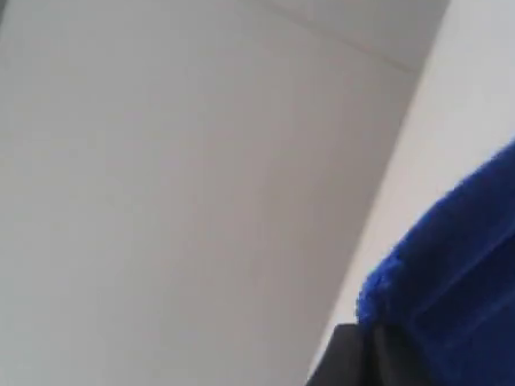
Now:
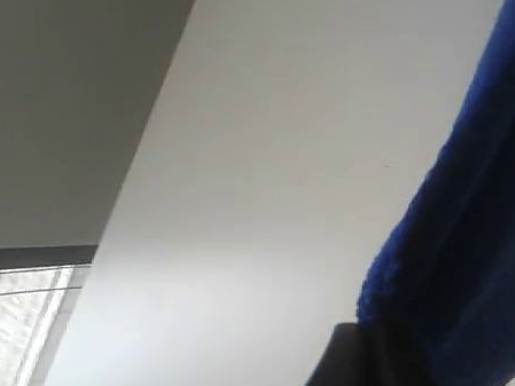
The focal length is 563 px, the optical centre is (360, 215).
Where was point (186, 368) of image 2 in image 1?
out of view
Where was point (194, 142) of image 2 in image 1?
hidden
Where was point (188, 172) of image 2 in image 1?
hidden
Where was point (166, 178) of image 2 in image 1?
hidden
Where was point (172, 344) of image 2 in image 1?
out of view
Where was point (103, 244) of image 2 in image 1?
out of view
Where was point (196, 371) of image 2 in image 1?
out of view
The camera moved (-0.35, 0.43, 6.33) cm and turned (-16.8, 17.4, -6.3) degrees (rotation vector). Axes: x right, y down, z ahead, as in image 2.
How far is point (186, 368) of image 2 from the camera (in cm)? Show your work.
Same point in image 1: out of view, so can't triangulate
Estimated depth ≈ 57.6 cm
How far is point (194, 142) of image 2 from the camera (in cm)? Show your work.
Same point in image 1: hidden, so can't triangulate
Estimated depth ≈ 58.9 cm
